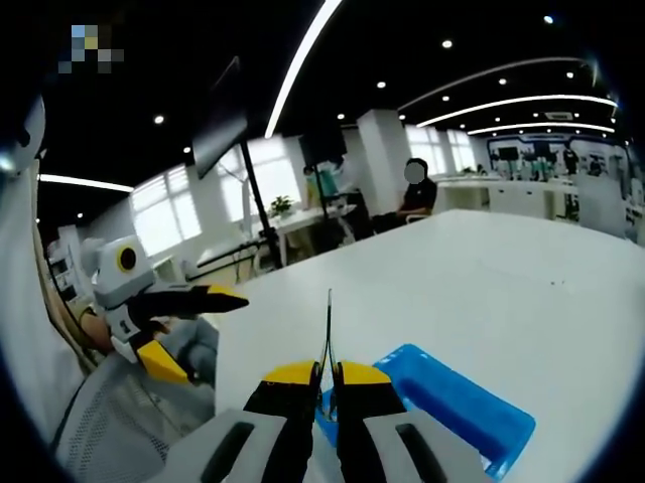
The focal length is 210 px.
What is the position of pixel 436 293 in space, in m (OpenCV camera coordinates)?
(0.209, 0.067, 0.359)

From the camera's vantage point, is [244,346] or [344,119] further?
[344,119]

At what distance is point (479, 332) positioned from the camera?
0.231 meters

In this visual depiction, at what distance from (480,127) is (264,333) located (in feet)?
22.484

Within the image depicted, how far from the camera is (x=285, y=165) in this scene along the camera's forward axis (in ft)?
12.435

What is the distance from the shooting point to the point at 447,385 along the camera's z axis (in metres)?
0.146

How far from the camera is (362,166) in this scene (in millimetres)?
4052

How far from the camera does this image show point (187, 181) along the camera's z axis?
10.608 ft

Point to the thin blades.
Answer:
(329, 326)

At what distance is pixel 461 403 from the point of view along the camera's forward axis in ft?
0.428

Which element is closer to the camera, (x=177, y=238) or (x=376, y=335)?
(x=376, y=335)

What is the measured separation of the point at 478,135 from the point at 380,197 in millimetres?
4515

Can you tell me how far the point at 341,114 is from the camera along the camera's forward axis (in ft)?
11.508

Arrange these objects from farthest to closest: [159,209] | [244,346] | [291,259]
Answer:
[159,209] → [291,259] → [244,346]

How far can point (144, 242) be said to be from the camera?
10.094 feet

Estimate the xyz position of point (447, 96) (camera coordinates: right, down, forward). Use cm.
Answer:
(237.0, -314.1, 270.4)

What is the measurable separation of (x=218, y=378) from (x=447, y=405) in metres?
0.317

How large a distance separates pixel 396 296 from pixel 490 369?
237 mm
